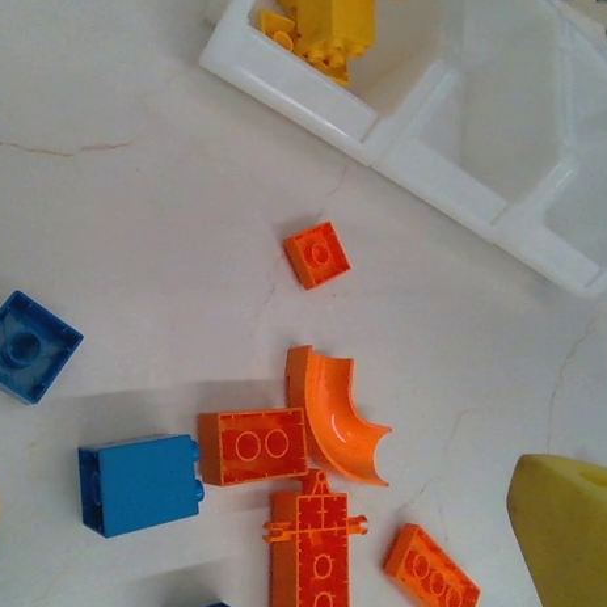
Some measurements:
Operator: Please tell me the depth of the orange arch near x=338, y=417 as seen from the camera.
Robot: approx. 27.5 centimeters
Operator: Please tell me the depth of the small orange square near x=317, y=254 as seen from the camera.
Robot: approx. 30.0 centimeters
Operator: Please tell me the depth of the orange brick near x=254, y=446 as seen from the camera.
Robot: approx. 23.7 centimeters
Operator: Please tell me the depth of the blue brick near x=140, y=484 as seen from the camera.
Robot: approx. 19.6 centimeters
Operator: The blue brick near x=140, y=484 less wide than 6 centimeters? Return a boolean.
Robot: true
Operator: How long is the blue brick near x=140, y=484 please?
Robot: approx. 4.8 centimeters
